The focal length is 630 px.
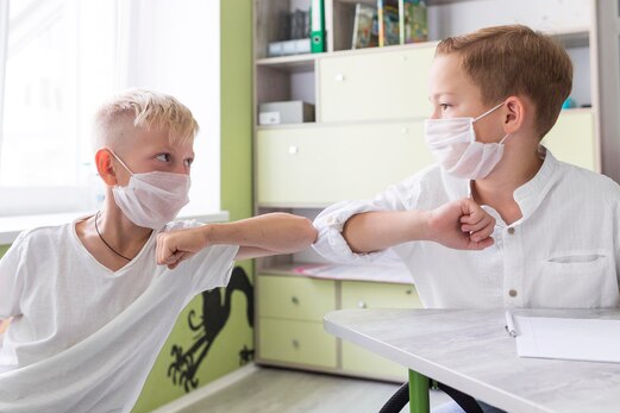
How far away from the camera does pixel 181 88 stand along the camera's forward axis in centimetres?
305

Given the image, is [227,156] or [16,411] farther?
[227,156]

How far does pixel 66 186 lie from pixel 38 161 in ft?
0.50

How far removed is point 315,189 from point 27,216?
129 centimetres

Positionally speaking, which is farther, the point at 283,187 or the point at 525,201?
the point at 283,187

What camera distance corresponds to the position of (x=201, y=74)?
2.99 m

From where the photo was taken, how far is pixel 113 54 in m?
2.93

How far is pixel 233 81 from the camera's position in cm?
306

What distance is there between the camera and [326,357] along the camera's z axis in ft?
9.81

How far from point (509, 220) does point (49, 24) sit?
87.1 inches

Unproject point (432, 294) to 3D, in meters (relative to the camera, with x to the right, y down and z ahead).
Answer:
(0.25, 0.18, 1.30)

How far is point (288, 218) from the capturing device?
1245 millimetres

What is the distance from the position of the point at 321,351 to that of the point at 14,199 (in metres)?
1.51

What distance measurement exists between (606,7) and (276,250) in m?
2.32

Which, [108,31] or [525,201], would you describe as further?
[108,31]

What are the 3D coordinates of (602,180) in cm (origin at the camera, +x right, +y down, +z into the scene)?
(58, -5, 123)

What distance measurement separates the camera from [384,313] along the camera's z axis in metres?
1.06

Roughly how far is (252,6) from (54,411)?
2522mm

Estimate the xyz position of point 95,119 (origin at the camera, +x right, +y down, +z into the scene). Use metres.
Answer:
(-0.43, -0.18, 1.27)

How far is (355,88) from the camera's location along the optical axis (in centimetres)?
294

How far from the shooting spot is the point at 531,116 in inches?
49.1
